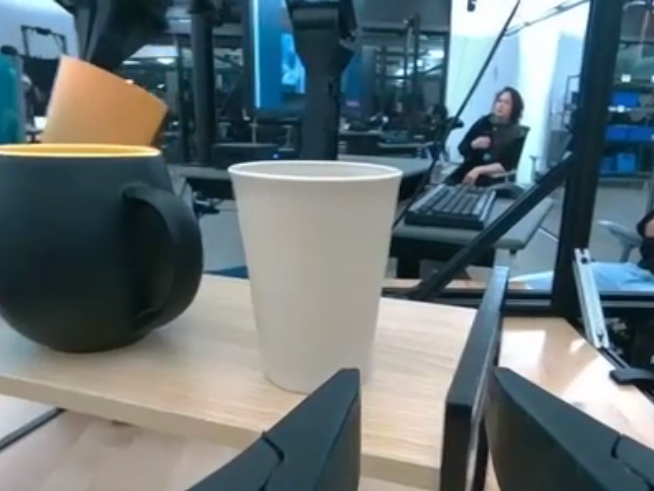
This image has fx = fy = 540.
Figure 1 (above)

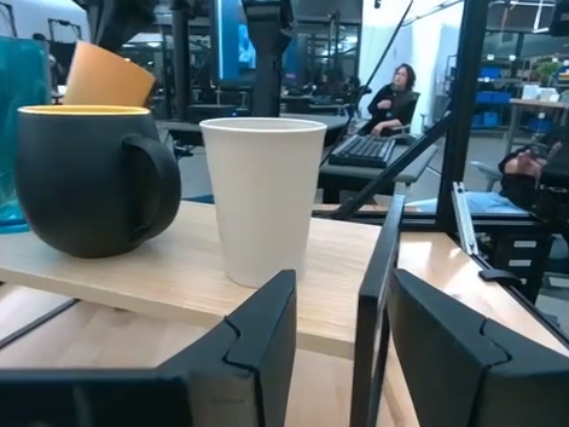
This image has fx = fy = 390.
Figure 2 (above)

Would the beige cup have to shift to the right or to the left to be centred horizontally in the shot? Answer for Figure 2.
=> right
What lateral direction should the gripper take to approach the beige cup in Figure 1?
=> left
